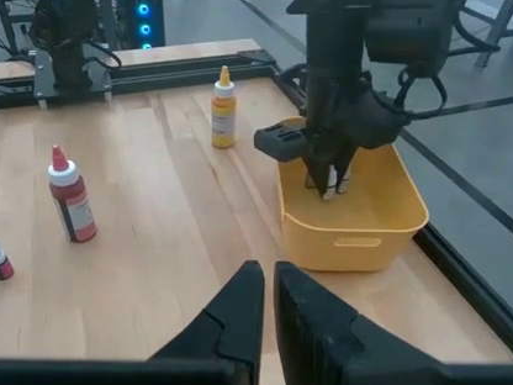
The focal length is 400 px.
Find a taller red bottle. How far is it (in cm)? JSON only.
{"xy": [67, 184], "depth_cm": 40.6}
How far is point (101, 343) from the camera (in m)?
0.371
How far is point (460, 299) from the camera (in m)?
0.420
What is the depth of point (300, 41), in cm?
329.9
